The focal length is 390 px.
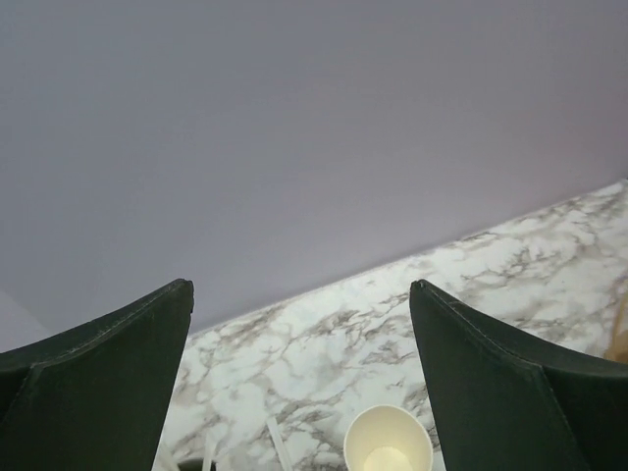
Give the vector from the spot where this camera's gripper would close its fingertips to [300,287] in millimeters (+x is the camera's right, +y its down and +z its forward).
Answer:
(-24, 70, 581)

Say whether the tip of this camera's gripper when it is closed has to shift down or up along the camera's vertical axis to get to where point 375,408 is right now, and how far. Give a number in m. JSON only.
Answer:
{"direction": "down", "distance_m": 0.164}

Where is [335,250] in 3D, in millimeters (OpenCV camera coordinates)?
(33, 19, 696)

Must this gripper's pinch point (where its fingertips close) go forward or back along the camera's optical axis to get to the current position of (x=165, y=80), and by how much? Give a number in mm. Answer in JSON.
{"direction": "forward", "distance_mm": 271}

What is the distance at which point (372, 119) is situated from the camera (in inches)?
21.18

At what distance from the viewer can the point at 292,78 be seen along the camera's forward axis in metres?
0.465

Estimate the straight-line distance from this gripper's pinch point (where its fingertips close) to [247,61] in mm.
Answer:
369

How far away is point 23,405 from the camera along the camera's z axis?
64 mm

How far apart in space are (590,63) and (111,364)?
0.764m

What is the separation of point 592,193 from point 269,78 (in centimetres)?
75.6

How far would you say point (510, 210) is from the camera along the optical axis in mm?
785

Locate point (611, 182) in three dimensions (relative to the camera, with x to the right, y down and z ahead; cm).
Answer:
(65.1, -12.8, 83.8)

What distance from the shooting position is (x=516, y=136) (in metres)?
0.652

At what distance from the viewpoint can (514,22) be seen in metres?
0.509

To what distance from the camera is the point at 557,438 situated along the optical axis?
0.061 meters

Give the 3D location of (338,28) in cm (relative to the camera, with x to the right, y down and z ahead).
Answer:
(2.5, -24.5, 44.3)

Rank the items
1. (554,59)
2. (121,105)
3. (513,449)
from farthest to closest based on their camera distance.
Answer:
(554,59)
(121,105)
(513,449)

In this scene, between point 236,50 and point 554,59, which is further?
point 554,59

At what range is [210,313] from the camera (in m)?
0.697

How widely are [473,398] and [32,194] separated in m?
0.529

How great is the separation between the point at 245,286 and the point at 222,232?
136 mm

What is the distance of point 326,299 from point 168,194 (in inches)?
13.61

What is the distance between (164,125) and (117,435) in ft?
1.387

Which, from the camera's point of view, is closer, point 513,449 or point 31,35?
point 513,449

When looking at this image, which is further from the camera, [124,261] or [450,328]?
[124,261]

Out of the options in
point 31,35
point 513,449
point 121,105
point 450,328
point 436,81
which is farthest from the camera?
point 436,81

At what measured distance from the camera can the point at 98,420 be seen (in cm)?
8.6
